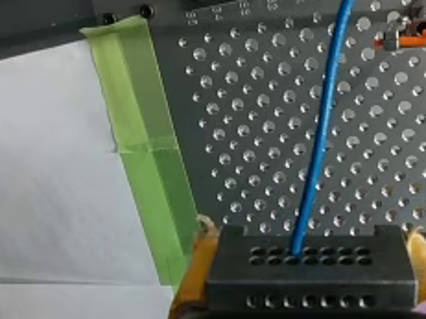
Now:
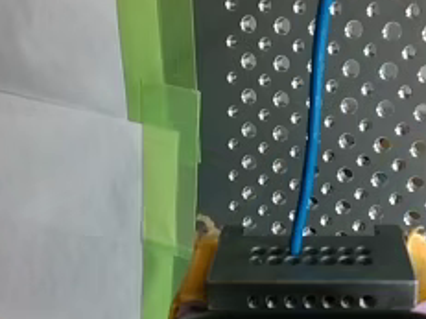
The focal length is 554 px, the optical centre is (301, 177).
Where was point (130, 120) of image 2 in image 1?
[162, 284]
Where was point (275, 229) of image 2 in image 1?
out of view
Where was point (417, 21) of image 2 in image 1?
[350, 187]
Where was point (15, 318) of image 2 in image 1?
out of view
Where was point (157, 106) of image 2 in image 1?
[181, 270]
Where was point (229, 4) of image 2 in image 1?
[219, 196]
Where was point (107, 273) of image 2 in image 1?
out of view
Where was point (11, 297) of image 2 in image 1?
out of view
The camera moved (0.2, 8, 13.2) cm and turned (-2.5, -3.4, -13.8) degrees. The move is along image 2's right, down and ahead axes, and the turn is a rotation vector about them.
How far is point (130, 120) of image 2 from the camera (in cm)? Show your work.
Same point in image 1: (162, 284)
Lens distortion: small
With the camera's turn undone = (162, 284) rotated by (2.5, 3.4, 13.8) degrees = (179, 227)
Parallax in y = 227 - 120 = 107 px
Pixels from centre = 227 - 177 = 50 px
Depth = (focal length × move down - pixels from centre × move ahead) / parallax = (554 × 8 - 50 × 13.2) / 107 = (4432 - 660) / 107 = 3772 / 107 = 35.3 cm
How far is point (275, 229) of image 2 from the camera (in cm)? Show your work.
Same point in image 1: out of view, so can't triangulate
Depth by eye ≈ 34.3 cm
